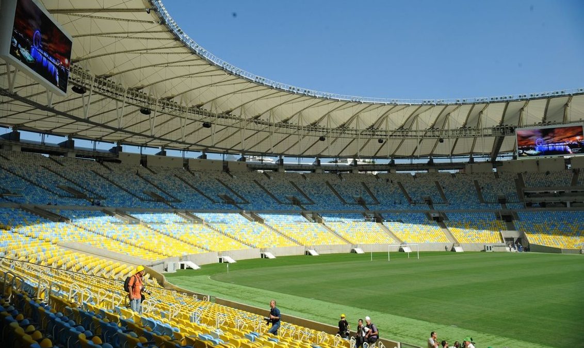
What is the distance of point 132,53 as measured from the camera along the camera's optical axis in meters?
30.8

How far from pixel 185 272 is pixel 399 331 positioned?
18.9m

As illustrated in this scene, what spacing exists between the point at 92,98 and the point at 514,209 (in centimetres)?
5116

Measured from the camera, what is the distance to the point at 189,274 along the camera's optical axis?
2958 centimetres

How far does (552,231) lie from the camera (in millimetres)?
51156

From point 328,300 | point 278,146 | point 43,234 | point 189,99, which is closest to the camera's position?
point 328,300

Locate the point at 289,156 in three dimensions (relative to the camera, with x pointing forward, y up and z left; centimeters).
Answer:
(6400, 249, 34)

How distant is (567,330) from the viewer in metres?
14.7

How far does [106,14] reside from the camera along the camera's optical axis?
82.5 ft

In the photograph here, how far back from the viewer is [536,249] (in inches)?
1935

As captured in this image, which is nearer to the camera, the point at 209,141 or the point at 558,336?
the point at 558,336

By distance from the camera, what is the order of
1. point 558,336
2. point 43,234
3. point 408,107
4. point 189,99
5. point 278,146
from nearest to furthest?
point 558,336, point 43,234, point 189,99, point 408,107, point 278,146

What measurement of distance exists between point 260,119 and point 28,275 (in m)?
36.9

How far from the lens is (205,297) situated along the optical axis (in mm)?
18438

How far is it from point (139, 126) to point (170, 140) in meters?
7.46

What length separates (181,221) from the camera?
146 ft

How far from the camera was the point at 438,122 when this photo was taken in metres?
55.3

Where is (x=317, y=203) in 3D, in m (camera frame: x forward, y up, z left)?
(59.22, -3.97, -3.45)

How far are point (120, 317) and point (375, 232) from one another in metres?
47.5

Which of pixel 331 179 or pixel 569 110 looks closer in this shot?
pixel 569 110

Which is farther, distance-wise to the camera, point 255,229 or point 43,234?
point 255,229

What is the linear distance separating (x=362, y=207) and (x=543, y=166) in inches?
1030

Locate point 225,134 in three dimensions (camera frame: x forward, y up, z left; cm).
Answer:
(5172, 463, 788)
